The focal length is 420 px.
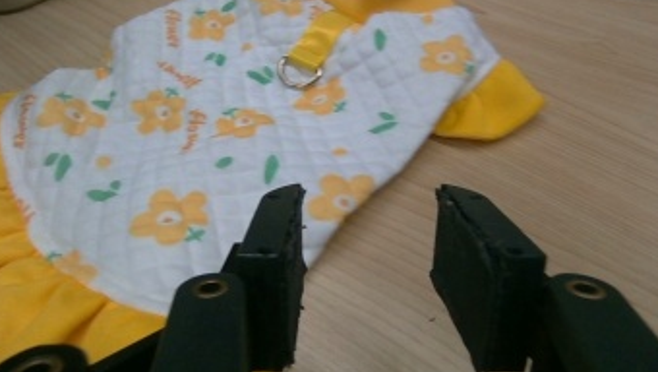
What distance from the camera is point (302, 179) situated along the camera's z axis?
0.596ft

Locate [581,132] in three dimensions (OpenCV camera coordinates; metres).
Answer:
(0.128, -0.027, 0.210)

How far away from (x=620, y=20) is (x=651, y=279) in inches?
7.72

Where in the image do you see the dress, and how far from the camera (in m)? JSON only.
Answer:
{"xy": [186, 124], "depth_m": 0.207}

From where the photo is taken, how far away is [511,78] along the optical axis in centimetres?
21.9

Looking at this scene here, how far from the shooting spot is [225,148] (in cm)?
19.2

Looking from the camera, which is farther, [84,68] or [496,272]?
[84,68]

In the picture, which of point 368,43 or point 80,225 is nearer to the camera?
point 80,225

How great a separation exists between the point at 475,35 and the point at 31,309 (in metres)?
0.240

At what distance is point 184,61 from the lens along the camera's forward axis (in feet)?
0.779

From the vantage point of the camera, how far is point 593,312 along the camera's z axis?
0.203 feet

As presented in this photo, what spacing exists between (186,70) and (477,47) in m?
0.159

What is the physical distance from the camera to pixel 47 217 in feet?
0.592

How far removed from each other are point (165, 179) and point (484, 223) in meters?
0.144

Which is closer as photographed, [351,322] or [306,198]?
[351,322]

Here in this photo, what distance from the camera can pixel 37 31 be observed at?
286mm

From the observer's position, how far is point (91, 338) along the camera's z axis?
0.144 metres

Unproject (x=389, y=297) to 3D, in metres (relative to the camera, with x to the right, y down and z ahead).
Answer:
(0.023, 0.042, 0.159)
